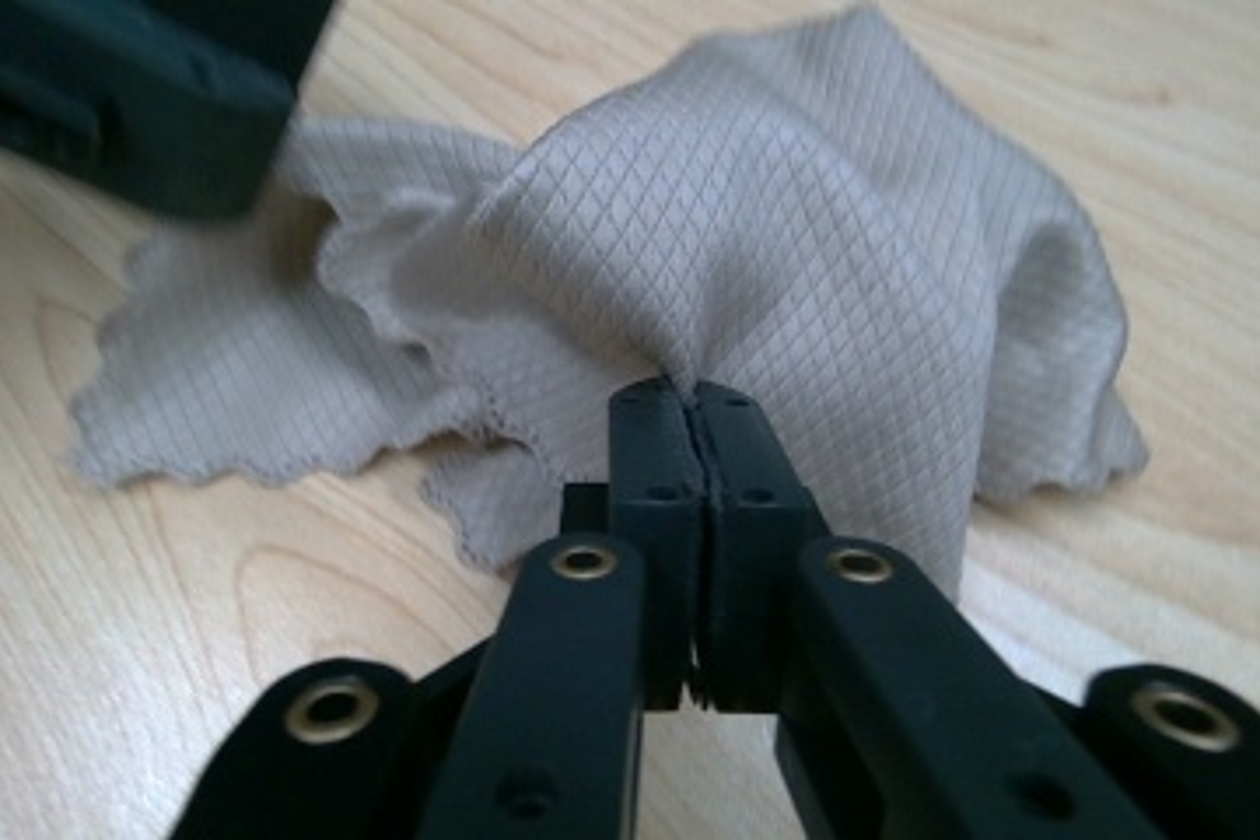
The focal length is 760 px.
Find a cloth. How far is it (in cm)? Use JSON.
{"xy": [771, 232], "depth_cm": 9.4}
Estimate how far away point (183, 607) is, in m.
0.12
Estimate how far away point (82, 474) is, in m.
0.13
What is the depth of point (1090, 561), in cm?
12.8
